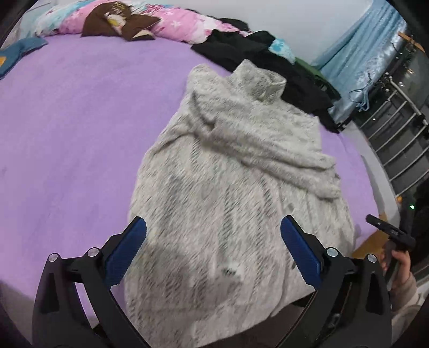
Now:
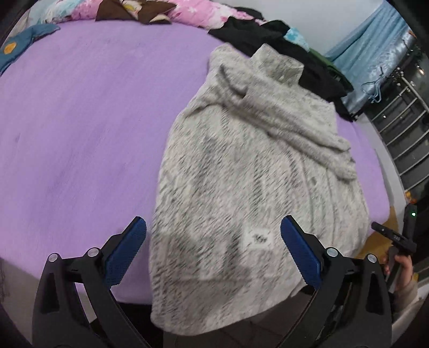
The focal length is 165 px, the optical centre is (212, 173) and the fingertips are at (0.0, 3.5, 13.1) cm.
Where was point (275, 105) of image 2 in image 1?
[248, 133]
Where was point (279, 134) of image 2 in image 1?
[253, 162]
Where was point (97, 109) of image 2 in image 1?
[73, 143]
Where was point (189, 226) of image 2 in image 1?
[157, 264]
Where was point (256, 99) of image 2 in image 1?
[225, 131]
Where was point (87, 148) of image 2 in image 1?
[65, 185]
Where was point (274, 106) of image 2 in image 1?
[247, 135]
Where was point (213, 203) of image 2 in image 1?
[180, 242]
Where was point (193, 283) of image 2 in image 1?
[165, 311]
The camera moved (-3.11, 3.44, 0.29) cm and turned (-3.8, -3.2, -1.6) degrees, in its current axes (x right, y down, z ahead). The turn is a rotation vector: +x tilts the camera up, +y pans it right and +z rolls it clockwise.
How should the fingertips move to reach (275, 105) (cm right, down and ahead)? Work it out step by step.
Same point in image 1: (248, 133)
Lens distortion: too large to triangulate
Estimated depth ≈ 23.5 cm
Right of the camera ≈ 10.2 cm
Down from the camera ≈ -11.0 cm
Offset = (right, down, depth) − fingertips = (10.2, -11.0, 23.5) − (0.0, 3.5, 13.1) = (10.2, -14.5, 10.4) cm
Would closing now pinch that exact spot? no
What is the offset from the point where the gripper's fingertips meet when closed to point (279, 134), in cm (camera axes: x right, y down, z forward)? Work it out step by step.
Same point in image 1: (253, 162)
Lens distortion: too large to triangulate
Estimated depth ≈ 26.4 cm
Right of the camera ≈ 11.6 cm
Down from the camera ≈ -6.8 cm
Offset = (right, down, depth) − fingertips = (11.6, -6.8, 26.4) − (0.0, 3.5, 13.1) = (11.6, -10.3, 13.3) cm
Would closing now pinch that exact spot? no
